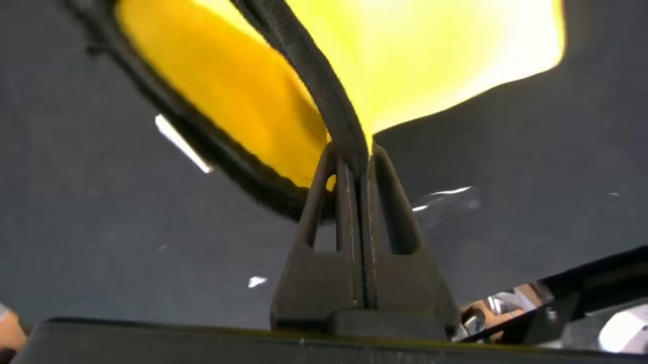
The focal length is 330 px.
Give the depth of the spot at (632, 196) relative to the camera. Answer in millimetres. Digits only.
292

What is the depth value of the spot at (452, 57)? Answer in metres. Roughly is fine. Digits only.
0.22

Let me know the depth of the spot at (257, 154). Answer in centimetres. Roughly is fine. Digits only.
26

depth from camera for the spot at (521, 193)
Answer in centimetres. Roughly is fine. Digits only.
28

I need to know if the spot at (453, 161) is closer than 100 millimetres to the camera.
no

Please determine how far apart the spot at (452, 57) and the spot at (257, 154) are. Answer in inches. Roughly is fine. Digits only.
6

